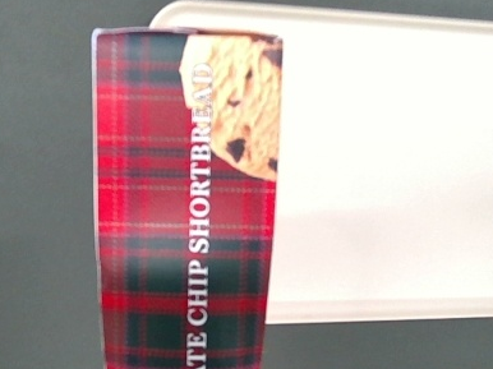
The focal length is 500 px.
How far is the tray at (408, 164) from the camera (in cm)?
43.4
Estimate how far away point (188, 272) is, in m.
0.107
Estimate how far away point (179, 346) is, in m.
0.110
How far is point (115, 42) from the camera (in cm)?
10.0
